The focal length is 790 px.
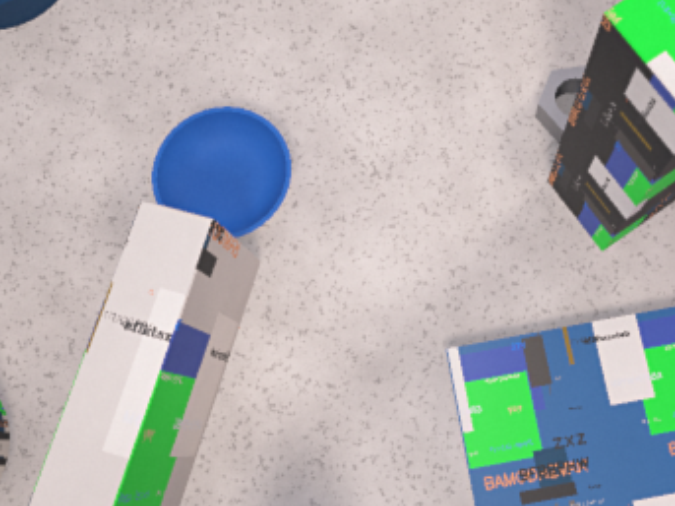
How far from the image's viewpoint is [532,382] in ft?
1.384

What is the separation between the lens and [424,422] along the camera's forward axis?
1.441 feet

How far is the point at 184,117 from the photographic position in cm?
50.5

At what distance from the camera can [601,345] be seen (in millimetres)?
421

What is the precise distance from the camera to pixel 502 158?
0.468m

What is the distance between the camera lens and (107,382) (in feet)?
1.234

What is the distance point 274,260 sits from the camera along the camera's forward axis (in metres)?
0.474

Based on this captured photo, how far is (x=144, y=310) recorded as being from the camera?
0.382m

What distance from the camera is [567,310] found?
44.1cm
